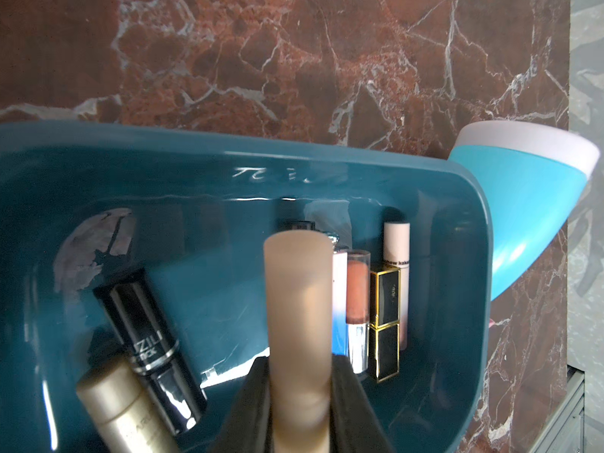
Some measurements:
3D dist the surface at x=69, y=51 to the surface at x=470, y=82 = 30.2 cm.
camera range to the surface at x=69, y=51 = 10.7 cm.
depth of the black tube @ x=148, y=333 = 11.2 cm.
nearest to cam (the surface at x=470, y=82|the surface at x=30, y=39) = The surface at x=30, y=39.
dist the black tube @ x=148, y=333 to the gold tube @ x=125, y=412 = 3.4 cm.
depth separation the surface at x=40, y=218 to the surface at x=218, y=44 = 3.6 cm.
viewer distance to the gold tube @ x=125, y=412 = 11.2 cm.
